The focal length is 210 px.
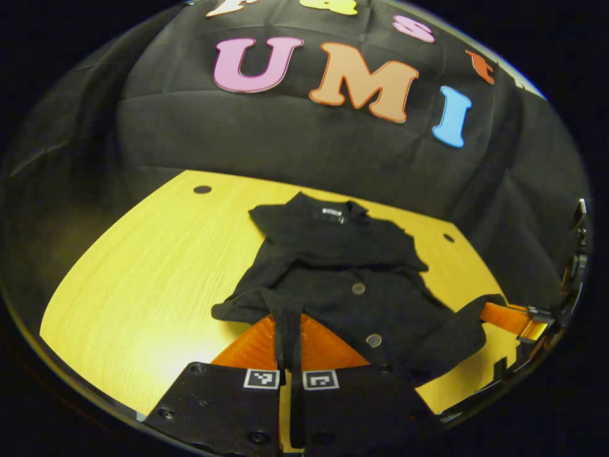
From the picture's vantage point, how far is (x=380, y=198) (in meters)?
0.732

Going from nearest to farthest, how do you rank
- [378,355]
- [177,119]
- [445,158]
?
[378,355] → [177,119] → [445,158]

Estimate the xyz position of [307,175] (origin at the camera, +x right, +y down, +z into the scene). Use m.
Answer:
(0.014, -0.209, 0.675)

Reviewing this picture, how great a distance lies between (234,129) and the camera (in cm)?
56.8

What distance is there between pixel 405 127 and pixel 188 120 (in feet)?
2.512

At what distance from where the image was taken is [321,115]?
1.813 feet

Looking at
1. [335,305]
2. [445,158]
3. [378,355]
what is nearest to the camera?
[378,355]

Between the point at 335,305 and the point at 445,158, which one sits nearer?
the point at 335,305

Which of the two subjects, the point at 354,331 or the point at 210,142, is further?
the point at 210,142

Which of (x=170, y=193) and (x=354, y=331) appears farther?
(x=170, y=193)

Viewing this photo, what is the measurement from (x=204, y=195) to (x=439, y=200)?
34.88 inches

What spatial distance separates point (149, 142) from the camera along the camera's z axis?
20.90 inches

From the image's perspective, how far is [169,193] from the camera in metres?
0.429

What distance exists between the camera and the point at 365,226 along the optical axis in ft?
1.352

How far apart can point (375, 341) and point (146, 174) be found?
3.052ft

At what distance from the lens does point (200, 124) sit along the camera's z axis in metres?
0.539

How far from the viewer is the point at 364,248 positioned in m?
0.343

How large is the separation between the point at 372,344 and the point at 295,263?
177 millimetres

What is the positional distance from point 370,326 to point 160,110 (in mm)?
924

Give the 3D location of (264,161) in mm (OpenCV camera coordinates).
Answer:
(-135, -259, 639)

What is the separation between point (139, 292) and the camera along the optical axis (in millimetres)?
202

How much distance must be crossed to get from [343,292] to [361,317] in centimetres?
5.1

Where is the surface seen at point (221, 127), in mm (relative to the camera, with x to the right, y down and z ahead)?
(-276, -392, 558)
